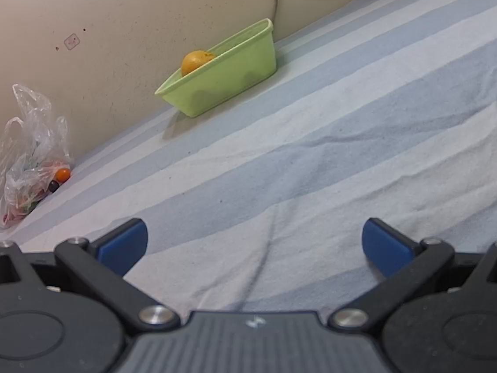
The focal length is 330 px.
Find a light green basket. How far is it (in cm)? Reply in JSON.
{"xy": [244, 60], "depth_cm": 37.9}
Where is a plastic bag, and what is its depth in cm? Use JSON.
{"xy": [34, 149], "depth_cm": 58.0}
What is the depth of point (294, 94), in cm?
31.5
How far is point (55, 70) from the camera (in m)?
0.590
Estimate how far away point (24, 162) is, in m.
0.561
